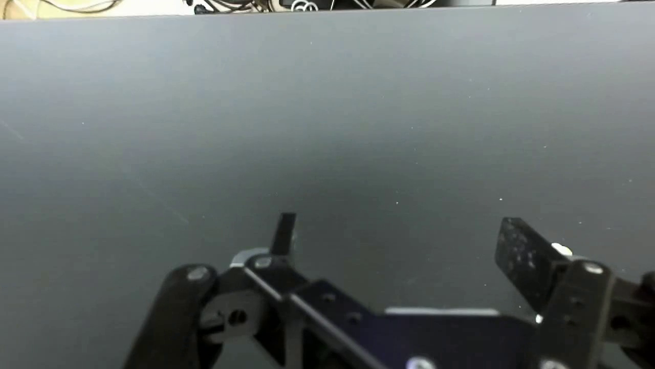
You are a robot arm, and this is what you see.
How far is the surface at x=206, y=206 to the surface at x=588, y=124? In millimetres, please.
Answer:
The 3D distance between the surface at x=206, y=206 and the surface at x=588, y=124 comes to 449 millimeters.
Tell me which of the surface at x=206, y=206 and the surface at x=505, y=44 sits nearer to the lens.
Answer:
Between the surface at x=206, y=206 and the surface at x=505, y=44, the one that comes first in depth is the surface at x=505, y=44.
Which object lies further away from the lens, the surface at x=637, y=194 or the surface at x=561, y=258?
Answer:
Of the two, the surface at x=637, y=194 and the surface at x=561, y=258, the farther is the surface at x=637, y=194.
